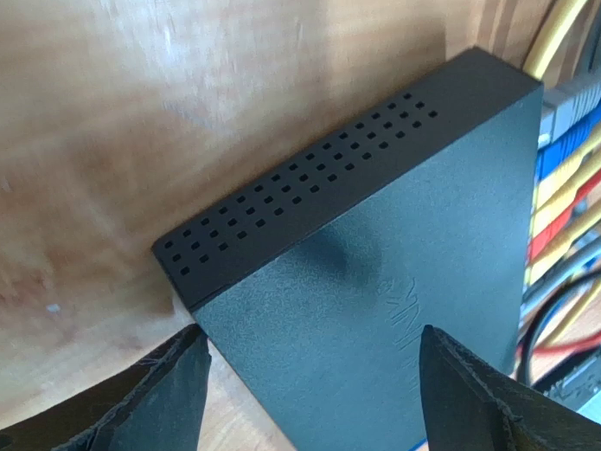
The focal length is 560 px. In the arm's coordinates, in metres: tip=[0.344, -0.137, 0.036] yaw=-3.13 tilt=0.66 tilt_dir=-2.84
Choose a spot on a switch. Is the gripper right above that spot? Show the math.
Switch: at (378, 263)
Where the gripper would land: (309, 334)
Offset right in the picture ≈ 0.021 m
Offset up in the picture ≈ 0.016 m
Picture right, in the arm's axes = (cos(yaw), sin(yaw)) = (cos(-3.13), sin(-3.13)) = (-1.000, -0.012)
Picture up, in the arm's axes = (-sin(yaw), cos(yaw)) = (0.012, -1.000)
Move = offset right * picture right + offset up * picture up = 0.021 * (-1.000, -0.012) + 0.016 * (0.012, -1.000) = (-0.021, -0.016) m
Target = tip + move = (0.344, -0.137) + (-0.021, -0.016) = (0.323, -0.153) m
Distance to move = sqrt((-0.021)^2 + (-0.016)^2) = 0.026 m
Lined up (within 0.02 m)? 0.026 >= 0.02, so no
